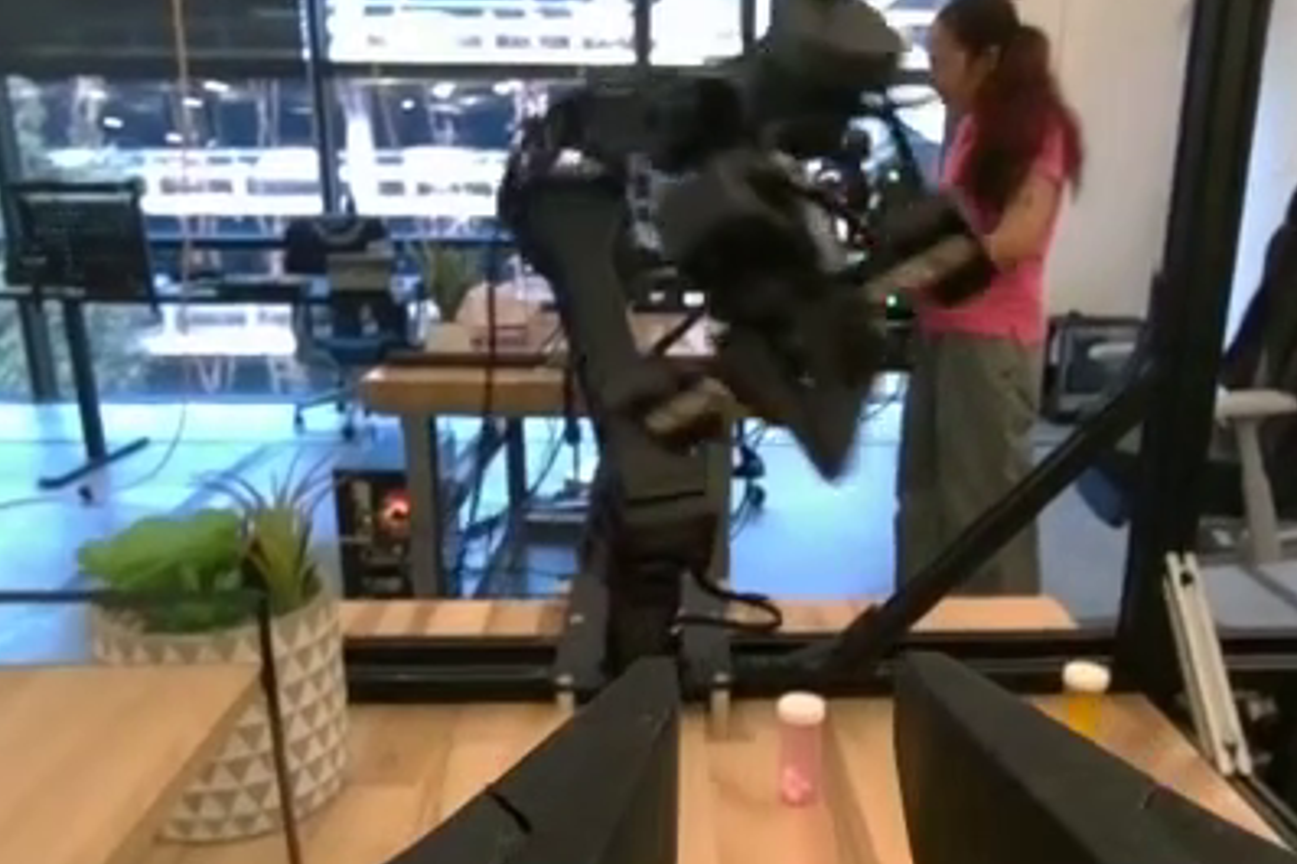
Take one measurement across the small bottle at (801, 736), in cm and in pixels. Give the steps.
Actual span ≈ 6.7 cm
Opposite edges: (801, 692), (801, 803)
Apparent span = 803 - 692 = 111 px
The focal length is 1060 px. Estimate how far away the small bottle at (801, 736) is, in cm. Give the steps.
Depth = focal length × actual span / apparent span = 1060 × 6.7 / 111 = 64.0 cm
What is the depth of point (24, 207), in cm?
354.8
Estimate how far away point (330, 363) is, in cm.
382.3
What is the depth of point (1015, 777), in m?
0.076
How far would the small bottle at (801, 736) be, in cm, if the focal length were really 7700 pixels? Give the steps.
Depth = focal length × actual span / apparent span = 7700 × 6.7 / 111 = 464.8 cm
